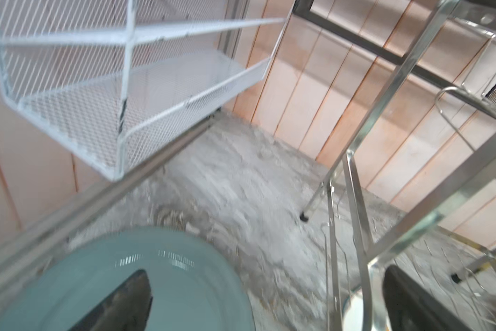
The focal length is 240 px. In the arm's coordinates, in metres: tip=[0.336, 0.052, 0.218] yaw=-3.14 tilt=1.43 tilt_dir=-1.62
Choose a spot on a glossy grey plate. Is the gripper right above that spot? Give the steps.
Glossy grey plate: pixel (191, 292)
Where the gripper would land: below the image
Error right in the image ≈ -0.017 m
Error up in the image ≈ 0.074 m
Image right, in the arm's axes = (cos(yaw), sin(yaw)) = (cos(-3.14), sin(-3.14)) = (-1.000, -0.002)
Image up, in the arm's axes = (-sin(yaw), cos(yaw)) = (0.002, -1.000)
Move = error right × image right + error up × image up = -0.017 × (-1.000, -0.002) + 0.074 × (0.002, -1.000) = (0.017, -0.074) m
New position = tip + move = (0.336, 0.052) + (0.017, -0.074) = (0.353, -0.022) m
Length of the move = √(0.017² + (-0.074)²) = 0.076 m
Lined up (within 0.02 m)? 0.076 ≥ 0.02, so no
